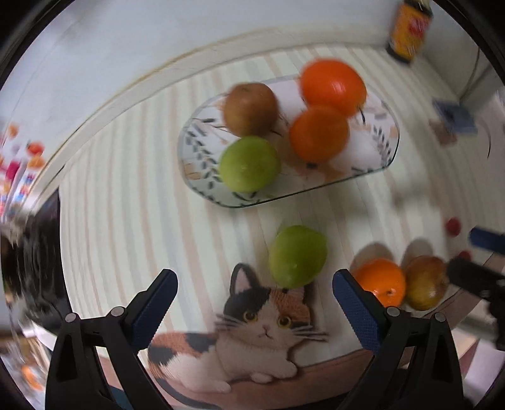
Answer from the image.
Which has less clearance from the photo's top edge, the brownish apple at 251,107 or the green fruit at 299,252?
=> The brownish apple
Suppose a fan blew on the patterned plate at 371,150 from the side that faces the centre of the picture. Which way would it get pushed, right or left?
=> Right
